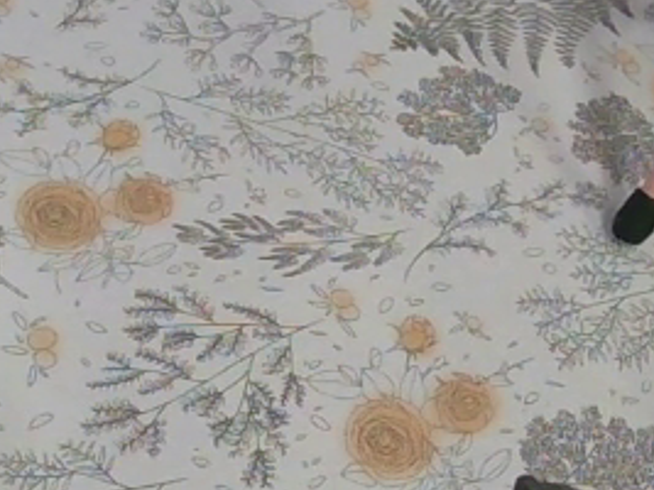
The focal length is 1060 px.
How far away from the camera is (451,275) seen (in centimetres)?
51.9

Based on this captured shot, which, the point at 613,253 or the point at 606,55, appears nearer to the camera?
the point at 613,253

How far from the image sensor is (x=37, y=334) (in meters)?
0.450

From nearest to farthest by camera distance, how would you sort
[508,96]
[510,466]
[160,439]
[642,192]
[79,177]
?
1. [160,439]
2. [510,466]
3. [79,177]
4. [642,192]
5. [508,96]

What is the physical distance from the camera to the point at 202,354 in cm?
46.4

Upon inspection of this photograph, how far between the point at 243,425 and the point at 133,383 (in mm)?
51

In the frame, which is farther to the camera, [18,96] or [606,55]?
[606,55]

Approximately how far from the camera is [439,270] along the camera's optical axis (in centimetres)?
51.9

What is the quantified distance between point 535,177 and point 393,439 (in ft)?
0.578

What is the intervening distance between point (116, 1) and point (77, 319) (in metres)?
0.195

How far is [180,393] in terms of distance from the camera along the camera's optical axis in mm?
450

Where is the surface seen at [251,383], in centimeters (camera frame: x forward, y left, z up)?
(46.1, 3.4, -6.1)

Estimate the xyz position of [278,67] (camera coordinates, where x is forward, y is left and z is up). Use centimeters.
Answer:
(56.8, 2.7, 9.1)

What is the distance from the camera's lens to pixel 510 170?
56.5 cm

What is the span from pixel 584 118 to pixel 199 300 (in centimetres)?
24.6

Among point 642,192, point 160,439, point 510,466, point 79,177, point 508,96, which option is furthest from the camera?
point 508,96

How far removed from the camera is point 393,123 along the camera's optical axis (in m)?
0.564

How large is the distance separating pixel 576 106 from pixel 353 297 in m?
0.188

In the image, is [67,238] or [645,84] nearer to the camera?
[67,238]

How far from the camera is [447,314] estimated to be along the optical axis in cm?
50.5

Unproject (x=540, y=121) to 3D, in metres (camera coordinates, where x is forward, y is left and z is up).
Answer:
(0.589, -0.112, 0.064)

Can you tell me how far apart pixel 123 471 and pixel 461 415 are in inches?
6.09

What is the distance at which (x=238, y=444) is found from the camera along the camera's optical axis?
0.444 metres
